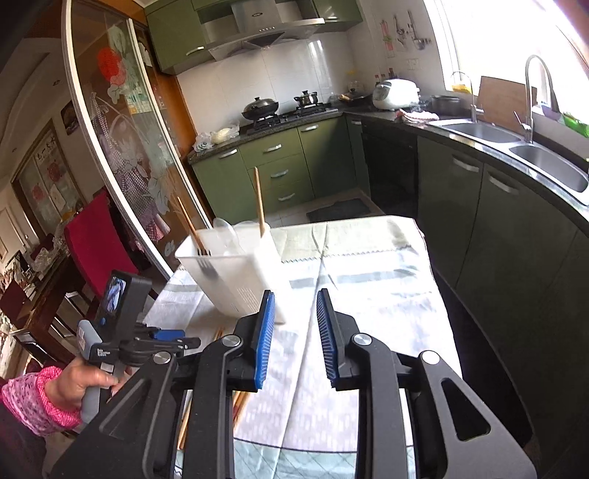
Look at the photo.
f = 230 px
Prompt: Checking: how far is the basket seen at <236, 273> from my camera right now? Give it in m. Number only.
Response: 0.283

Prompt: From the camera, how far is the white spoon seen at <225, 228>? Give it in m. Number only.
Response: 0.318

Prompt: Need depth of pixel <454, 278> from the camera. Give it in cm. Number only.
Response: 89.3

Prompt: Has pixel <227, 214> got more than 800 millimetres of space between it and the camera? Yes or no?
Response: Yes.

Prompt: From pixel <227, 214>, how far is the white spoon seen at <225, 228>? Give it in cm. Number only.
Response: 167.5

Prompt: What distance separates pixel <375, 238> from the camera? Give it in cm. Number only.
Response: 45.0

